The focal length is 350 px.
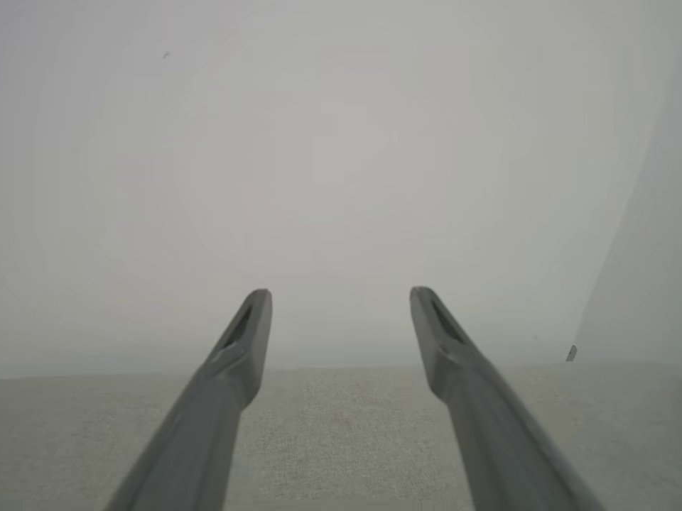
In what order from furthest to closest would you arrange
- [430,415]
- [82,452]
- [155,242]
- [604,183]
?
[604,183] > [155,242] > [430,415] > [82,452]

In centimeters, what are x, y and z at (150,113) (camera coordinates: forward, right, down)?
(40.2, -22.2, -16.6)

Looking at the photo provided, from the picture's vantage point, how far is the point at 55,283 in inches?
17.82

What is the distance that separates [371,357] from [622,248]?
1.752ft

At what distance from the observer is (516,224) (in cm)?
58.9

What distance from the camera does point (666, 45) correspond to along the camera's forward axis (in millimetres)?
500

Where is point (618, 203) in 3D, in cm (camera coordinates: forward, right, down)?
(62.8, 51.0, -9.6)

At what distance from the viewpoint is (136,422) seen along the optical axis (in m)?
0.309

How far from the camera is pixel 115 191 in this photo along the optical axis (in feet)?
1.408

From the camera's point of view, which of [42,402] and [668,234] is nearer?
[42,402]

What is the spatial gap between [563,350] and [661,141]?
0.434 m

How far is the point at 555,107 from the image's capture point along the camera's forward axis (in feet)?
1.703

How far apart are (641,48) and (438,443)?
631mm

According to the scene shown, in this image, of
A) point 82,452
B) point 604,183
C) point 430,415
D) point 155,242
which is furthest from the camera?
point 604,183

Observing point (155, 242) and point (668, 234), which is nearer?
point (155, 242)

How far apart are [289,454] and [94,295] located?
36.0cm

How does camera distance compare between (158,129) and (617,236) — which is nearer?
(158,129)

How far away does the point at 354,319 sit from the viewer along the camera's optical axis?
58.0cm

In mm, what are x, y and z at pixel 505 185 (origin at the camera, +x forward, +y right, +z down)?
(556, 263, -112)

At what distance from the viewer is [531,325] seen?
684mm

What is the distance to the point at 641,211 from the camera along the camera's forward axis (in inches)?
24.99

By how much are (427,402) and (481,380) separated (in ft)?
1.101

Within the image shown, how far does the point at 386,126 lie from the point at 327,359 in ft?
1.242
